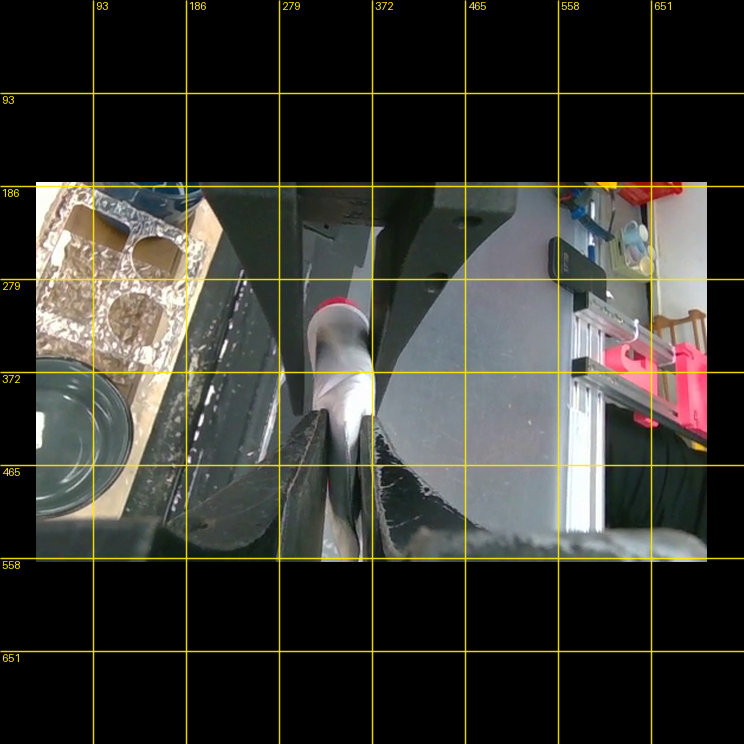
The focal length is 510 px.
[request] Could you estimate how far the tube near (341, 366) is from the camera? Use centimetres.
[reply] 16.4
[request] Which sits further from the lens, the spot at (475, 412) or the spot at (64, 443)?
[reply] spot at (475, 412)
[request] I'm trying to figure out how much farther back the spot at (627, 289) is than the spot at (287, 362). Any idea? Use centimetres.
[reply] 236.7
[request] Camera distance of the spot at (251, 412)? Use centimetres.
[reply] 47.2
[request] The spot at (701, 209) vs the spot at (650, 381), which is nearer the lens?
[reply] spot at (650, 381)
